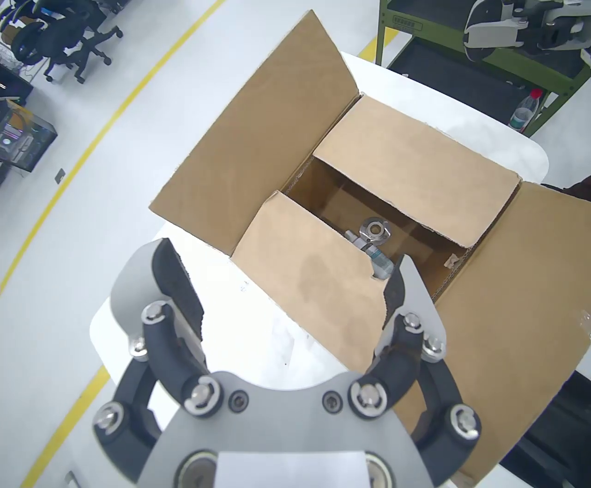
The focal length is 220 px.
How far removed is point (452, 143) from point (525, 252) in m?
0.147

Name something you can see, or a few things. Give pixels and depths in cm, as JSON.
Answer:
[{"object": "green rack", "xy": [462, 64], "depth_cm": 92.6}, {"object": "box", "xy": [314, 271], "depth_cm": 27.9}, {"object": "round flanged fitting", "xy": [372, 230], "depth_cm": 42.0}]

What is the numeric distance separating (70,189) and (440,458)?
2.470 metres

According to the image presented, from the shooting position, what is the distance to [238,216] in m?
0.298

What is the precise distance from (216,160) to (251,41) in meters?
1.837

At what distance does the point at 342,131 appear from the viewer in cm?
30.5

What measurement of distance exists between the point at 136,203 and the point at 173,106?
2.503ft

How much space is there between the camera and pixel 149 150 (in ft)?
5.011

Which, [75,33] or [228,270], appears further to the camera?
[75,33]

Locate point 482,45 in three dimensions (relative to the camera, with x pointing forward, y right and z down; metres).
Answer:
(0.198, 0.199, -0.206)

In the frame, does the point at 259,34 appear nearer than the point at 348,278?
No

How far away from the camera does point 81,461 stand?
1.159m

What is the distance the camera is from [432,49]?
0.974 metres

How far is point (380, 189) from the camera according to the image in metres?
0.276

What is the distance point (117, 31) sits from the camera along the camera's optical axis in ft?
6.271

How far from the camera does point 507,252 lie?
0.216 meters

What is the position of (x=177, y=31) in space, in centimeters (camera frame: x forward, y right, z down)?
(174.8, -94.6, -184.3)

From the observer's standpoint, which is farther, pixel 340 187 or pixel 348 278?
pixel 340 187
